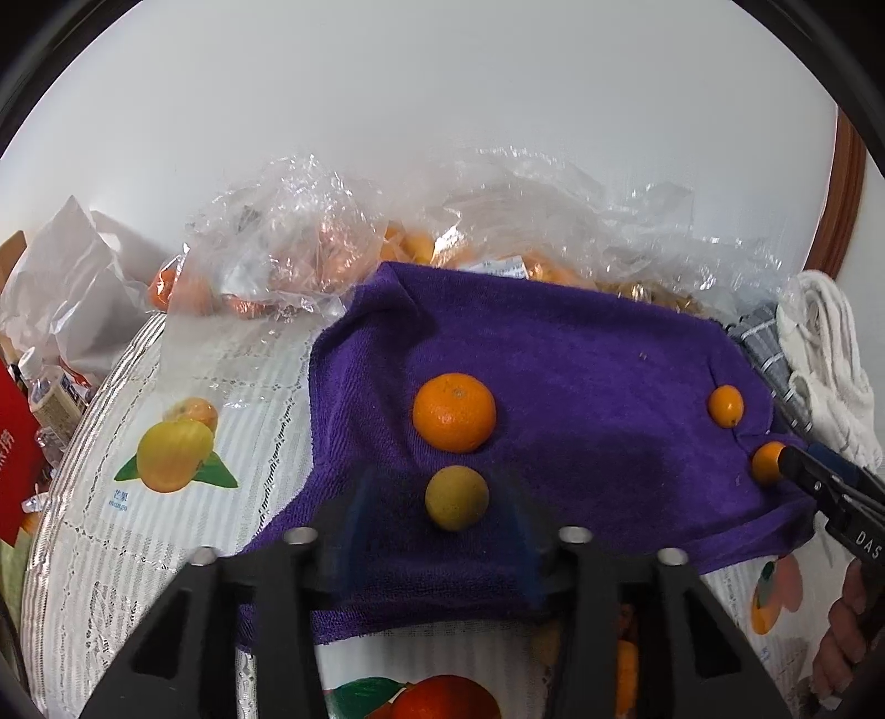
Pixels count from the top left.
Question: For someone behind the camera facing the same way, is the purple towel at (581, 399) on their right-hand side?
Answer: Yes.

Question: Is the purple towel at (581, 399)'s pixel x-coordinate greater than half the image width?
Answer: Yes.

